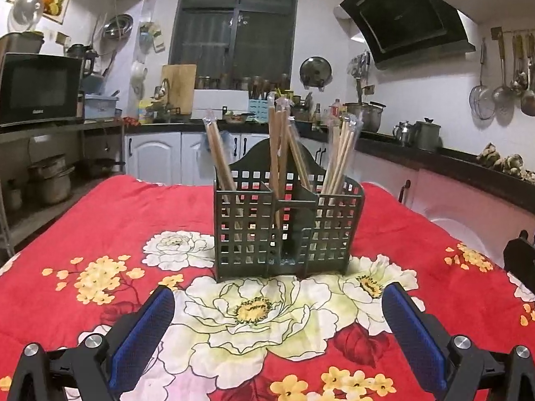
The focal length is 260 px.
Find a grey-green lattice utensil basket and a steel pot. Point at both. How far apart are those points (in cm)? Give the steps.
Grey-green lattice utensil basket: at (312, 241), depth ≈ 30.3 cm
Steel pot: at (372, 110), depth ≈ 131.6 cm
Difference in the image plane ≈ 84.9 cm
Depth difference = 131.6 - 30.3 = 101.3 cm
Distance = √(difference in the image plane² + depth difference²) = √(84.9² + 101.3²) = 132.2 cm
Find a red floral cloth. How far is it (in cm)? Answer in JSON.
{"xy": [483, 298], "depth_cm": 25.4}
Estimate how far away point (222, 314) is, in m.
0.230
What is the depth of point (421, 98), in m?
1.201
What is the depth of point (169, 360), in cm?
16.8
